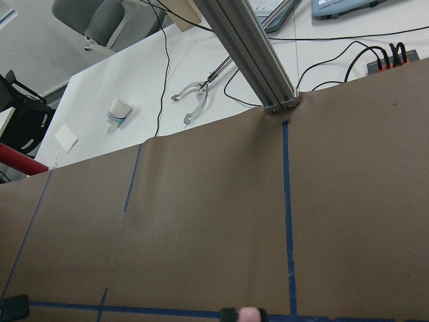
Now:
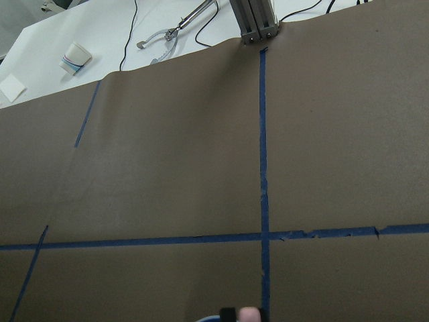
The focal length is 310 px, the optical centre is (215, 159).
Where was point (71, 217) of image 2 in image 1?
[125, 283]
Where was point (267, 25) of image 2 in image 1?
[286, 98]
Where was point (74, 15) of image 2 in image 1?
[113, 64]
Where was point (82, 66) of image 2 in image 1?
[124, 118]
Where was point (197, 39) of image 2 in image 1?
[225, 92]
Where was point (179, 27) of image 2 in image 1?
[208, 80]
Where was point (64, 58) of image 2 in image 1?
[108, 113]
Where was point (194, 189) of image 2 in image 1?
[229, 265]
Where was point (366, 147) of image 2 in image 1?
[386, 234]
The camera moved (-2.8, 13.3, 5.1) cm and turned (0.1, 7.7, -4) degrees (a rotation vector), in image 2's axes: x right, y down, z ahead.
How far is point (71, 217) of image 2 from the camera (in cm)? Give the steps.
In image 1: (125, 283)
Lens distortion: small
Without the rotation = (125, 283) rotated by (-0.1, -7.7, 4) degrees = (69, 282)
Disparity in y = 282 - 217 = 65 px
Pixels from centre = 282 - 159 = 123 px
Depth = (focal length * move down - pixels from centre * move ahead) / disparity = (310 * 13.3 - 123 * 5.1) / 65 = (4123 - 627.3) / 65 = 3495.7 / 65 = 53.8 cm
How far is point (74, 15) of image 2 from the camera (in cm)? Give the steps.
In image 1: (113, 64)
Lens distortion: small
Without the rotation = (113, 64) rotated by (-0.1, -7.7, 4) degrees = (72, 51)
Disparity in y = 51 - 15 = 36 px
Pixels from centre = 51 - 159 = -108 px
Depth = (focal length * move down - pixels from centre * move ahead) / disparity = (310 * 13.3 - (-108) * 5.1) / 36 = (4123 - (-550.8)) / 36 = 4673.8 / 36 = 129.8 cm
